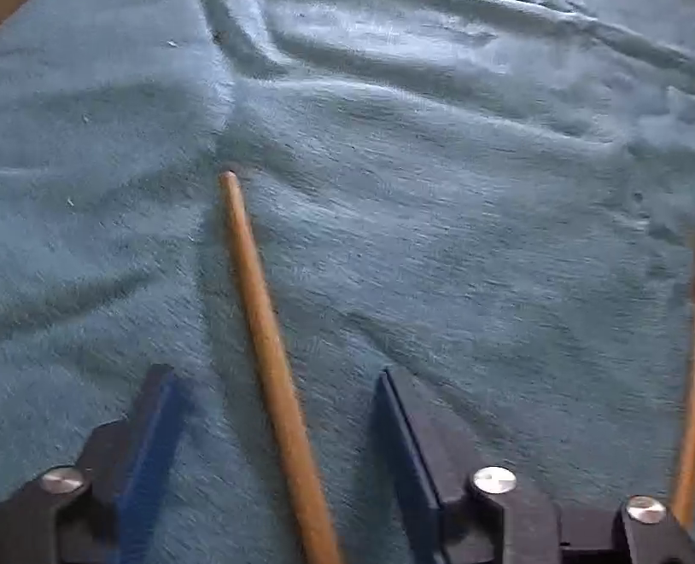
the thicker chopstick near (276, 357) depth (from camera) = 12.9 centimetres
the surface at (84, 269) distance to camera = 13.7 centimetres
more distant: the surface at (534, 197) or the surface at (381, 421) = The surface at (534, 197)
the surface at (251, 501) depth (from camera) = 11.3 centimetres
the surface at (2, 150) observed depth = 15.4 centimetres
